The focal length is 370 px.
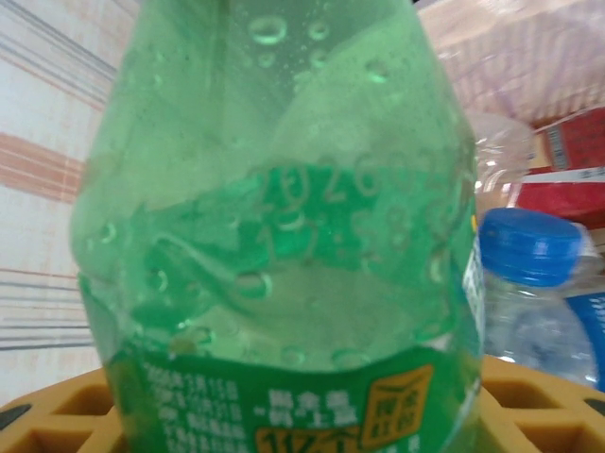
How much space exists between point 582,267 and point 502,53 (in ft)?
0.35

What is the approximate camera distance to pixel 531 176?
19.2 centimetres

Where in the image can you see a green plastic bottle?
[284,236]

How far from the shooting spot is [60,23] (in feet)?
0.96

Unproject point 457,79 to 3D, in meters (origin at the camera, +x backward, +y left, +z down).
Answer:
(-0.173, -0.075, -0.068)

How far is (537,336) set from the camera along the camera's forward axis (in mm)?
133

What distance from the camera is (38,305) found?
0.786 feet

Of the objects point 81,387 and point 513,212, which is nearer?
point 81,387

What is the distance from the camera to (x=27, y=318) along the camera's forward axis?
23.3cm

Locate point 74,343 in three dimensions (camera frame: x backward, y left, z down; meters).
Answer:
(-0.255, 0.157, 0.084)

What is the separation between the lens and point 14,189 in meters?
0.24

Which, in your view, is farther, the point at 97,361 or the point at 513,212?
the point at 97,361

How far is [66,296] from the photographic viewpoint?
0.843ft

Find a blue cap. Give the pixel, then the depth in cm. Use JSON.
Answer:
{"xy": [529, 247], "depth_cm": 12.4}

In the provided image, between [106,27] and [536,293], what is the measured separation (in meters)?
0.39

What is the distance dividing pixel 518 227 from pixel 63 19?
0.36 m

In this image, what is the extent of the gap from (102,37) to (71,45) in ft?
0.12

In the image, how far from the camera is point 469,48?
15.6 centimetres
